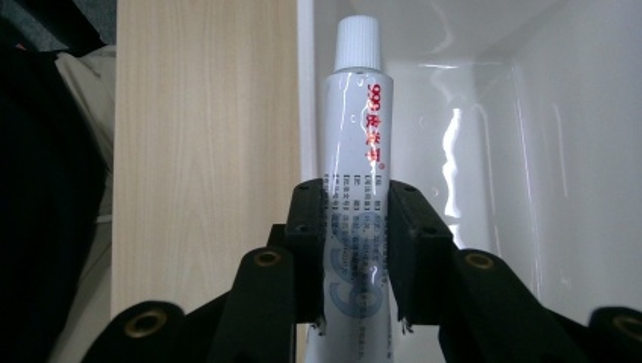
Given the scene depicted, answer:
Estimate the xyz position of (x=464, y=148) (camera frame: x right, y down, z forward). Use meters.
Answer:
(0.117, -0.027, 0.265)

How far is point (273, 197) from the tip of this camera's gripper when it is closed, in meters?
0.162

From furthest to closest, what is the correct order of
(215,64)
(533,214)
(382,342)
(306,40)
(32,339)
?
(32,339), (215,64), (533,214), (306,40), (382,342)

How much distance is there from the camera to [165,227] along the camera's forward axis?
267mm

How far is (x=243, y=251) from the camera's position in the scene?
0.264 metres

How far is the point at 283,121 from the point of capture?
10.78 inches

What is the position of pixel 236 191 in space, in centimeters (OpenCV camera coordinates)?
(-6.8, 0.7, 26.9)

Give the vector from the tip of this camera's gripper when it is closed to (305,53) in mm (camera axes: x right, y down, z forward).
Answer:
(-14, -56, 8)

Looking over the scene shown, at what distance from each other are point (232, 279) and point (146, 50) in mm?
210

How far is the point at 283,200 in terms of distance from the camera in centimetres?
26.7

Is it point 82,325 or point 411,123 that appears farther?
point 82,325

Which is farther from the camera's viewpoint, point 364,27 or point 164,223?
point 164,223

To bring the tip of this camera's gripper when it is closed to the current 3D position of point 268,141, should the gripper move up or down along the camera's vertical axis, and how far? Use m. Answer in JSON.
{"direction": "up", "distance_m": 0.042}

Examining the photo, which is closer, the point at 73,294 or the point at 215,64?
the point at 215,64

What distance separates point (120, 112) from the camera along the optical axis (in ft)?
0.914

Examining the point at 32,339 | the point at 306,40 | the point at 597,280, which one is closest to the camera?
the point at 306,40

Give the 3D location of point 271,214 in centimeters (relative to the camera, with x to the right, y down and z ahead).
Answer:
(-3.9, 2.6, 26.6)

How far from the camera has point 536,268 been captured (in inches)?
10.02

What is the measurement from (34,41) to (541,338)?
129.7 cm

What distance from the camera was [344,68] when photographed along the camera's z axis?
0.336 ft

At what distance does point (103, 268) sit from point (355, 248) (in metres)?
0.365

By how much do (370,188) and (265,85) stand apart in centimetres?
20.9

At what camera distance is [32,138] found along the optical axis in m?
0.312

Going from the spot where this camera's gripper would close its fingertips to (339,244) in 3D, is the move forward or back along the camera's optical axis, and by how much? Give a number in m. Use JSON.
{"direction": "back", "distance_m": 0.018}

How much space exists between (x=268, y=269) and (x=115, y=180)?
0.261 m

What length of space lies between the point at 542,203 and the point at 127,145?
34.1 cm

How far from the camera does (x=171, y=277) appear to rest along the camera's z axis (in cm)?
26.3
